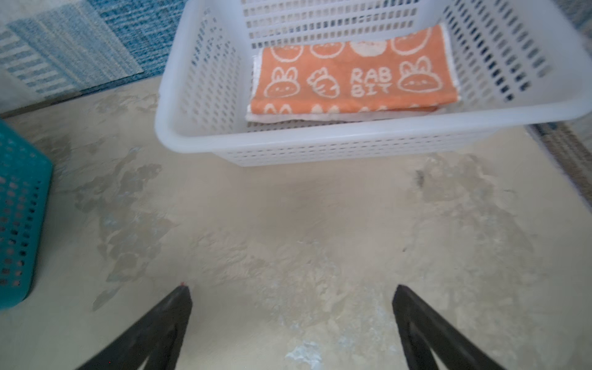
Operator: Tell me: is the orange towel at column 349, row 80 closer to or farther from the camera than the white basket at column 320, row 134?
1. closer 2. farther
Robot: 2
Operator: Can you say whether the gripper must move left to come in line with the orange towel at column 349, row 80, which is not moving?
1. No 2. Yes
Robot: 1
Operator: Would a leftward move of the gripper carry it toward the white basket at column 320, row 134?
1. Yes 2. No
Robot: 2
